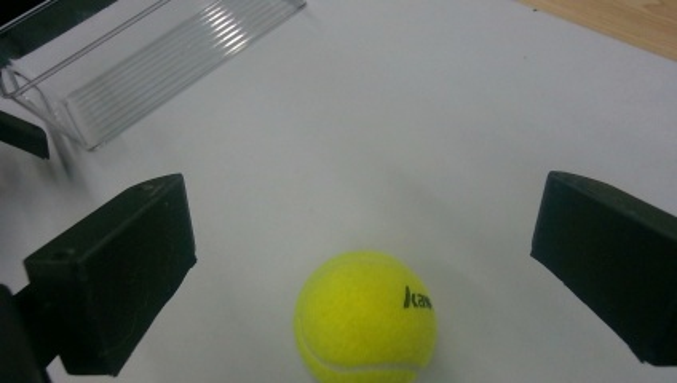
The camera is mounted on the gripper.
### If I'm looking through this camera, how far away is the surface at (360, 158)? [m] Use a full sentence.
The range from the camera to the surface at (360, 158) is 0.252 m.

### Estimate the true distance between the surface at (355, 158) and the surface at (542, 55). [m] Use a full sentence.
The distance from the surface at (355, 158) to the surface at (542, 55) is 0.166 m.

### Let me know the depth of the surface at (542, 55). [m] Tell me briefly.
The depth of the surface at (542, 55) is 0.264 m.

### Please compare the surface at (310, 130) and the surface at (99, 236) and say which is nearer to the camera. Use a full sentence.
Of the surface at (99, 236) and the surface at (310, 130), the one nearer the lens is the surface at (99, 236).

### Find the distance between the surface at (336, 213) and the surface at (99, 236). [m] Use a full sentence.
The estimated distance from the surface at (99, 236) to the surface at (336, 213) is 0.179 m.

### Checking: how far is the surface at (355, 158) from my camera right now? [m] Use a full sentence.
Looking through the camera, the surface at (355, 158) is about 0.253 m away.

